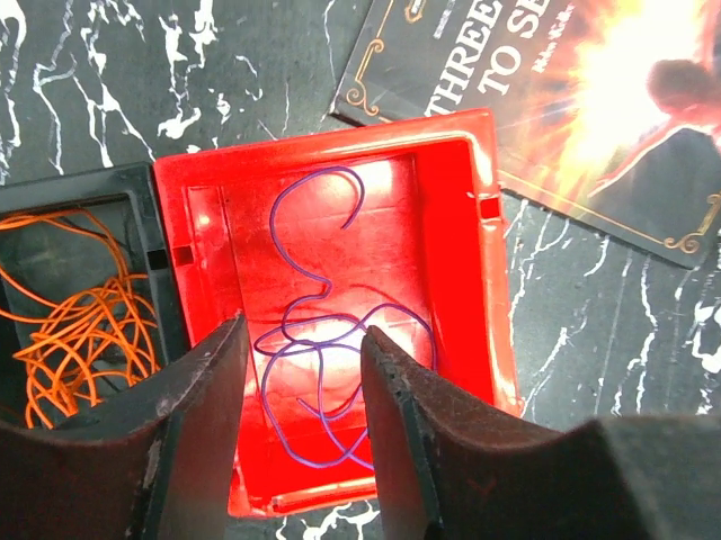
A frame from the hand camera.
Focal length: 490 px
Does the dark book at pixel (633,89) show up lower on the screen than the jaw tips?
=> no
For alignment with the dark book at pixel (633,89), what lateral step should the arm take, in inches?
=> 6.3in right
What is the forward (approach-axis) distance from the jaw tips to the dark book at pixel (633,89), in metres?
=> ~0.137m
